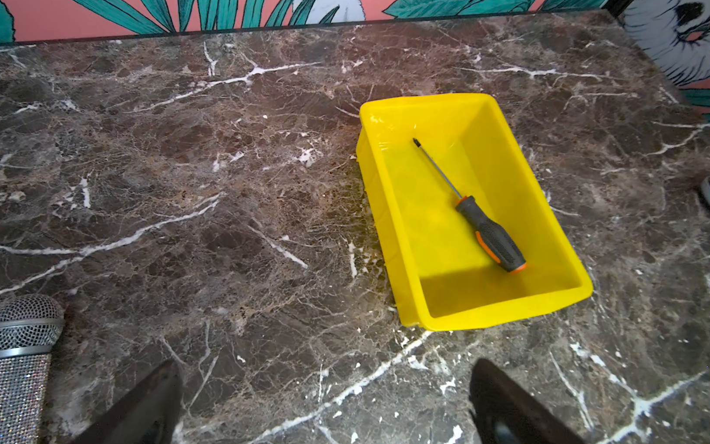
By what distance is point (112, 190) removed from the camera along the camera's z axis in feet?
1.04

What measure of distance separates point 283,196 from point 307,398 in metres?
0.21

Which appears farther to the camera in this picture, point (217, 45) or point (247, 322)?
point (217, 45)

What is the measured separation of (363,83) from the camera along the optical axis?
1.500ft

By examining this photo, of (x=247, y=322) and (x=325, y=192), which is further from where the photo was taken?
(x=325, y=192)

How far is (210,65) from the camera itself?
41.5 centimetres

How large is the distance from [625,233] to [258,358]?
50.0 centimetres

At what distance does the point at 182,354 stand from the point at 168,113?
290mm

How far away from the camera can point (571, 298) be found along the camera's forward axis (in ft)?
1.00

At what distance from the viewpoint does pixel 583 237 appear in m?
0.42

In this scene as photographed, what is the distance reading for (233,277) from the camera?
312mm

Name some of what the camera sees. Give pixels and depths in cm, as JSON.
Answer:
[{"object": "sparkly silver microphone", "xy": [20, 363], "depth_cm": 21.5}, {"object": "bin", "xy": [425, 245], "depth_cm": 36.8}, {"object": "screwdriver", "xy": [489, 231], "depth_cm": 36.0}]

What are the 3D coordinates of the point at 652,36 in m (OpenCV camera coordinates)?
(0.611, -0.361, 0.658)

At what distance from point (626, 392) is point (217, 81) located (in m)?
0.61

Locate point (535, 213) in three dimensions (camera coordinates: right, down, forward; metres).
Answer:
(0.193, -0.009, 0.340)

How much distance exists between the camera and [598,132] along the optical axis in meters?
0.51

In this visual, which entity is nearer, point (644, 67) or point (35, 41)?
point (35, 41)

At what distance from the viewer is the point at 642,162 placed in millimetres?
501
